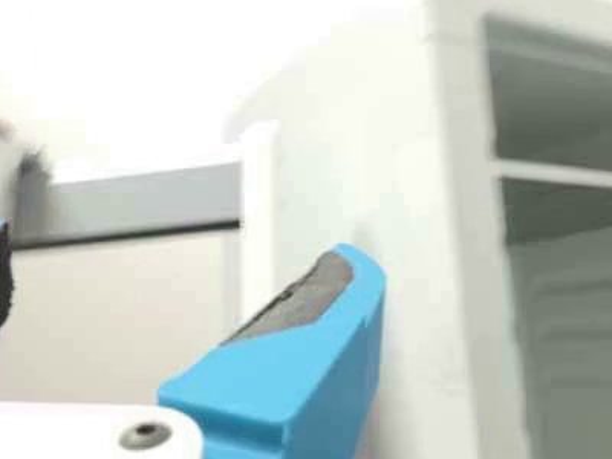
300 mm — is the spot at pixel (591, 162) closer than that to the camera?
No.
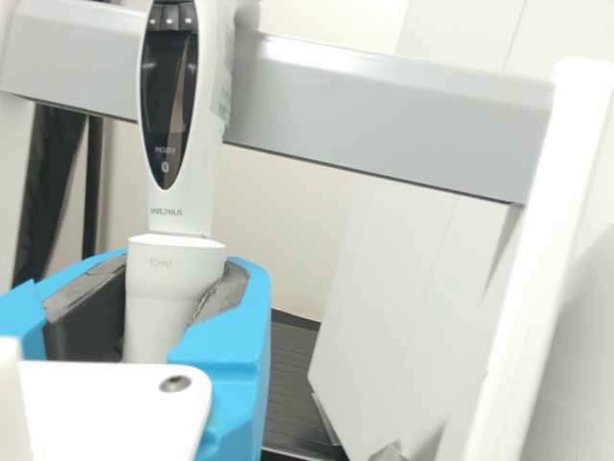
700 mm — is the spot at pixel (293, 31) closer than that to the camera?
No.
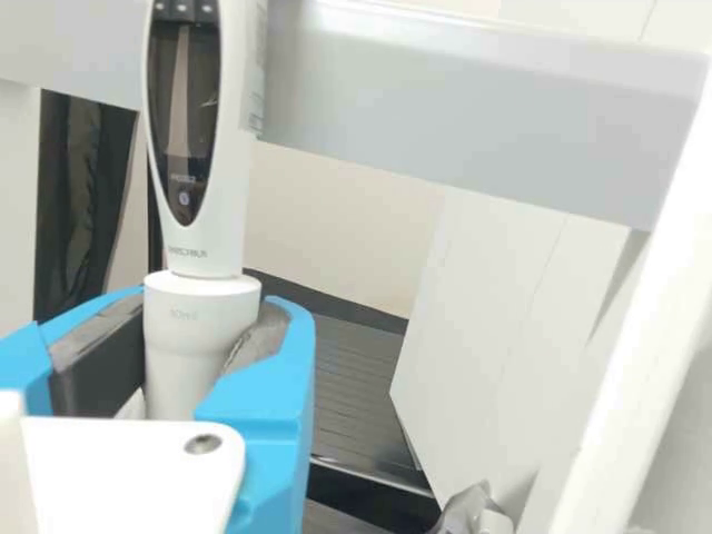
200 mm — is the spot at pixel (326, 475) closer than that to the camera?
No.
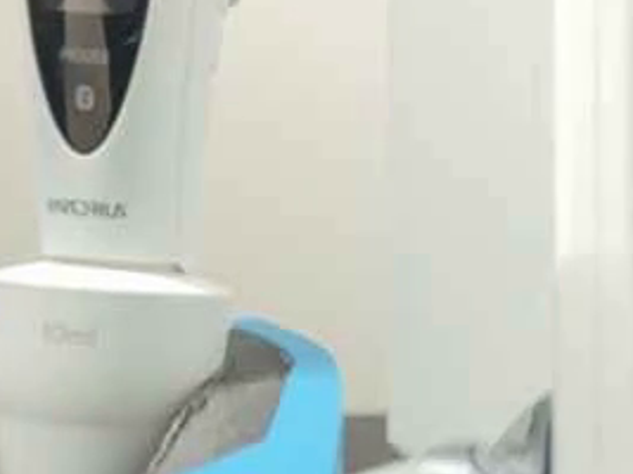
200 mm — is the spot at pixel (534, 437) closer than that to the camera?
No.
